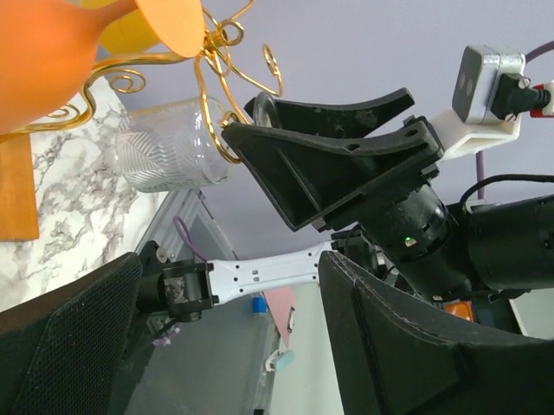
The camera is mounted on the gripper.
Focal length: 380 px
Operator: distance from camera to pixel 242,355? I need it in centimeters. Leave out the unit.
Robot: 88
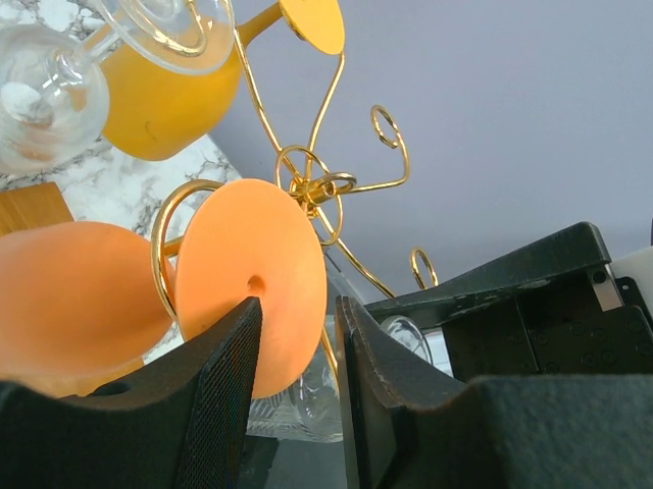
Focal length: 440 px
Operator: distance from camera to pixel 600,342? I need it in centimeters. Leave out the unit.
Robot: 20
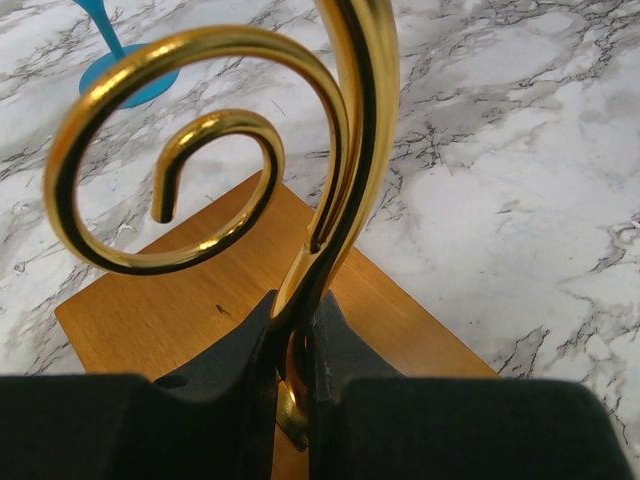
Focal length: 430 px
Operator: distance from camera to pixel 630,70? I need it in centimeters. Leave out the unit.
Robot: 28
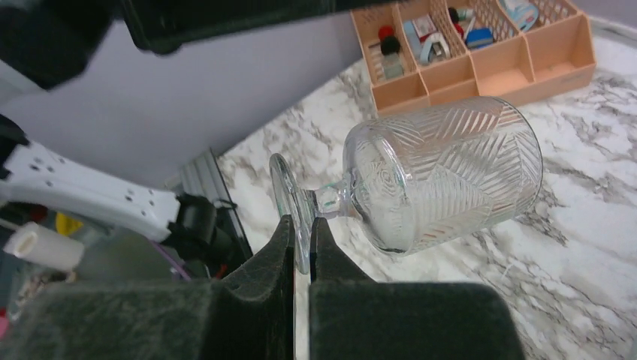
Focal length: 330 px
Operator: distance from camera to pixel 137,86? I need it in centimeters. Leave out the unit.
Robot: 62
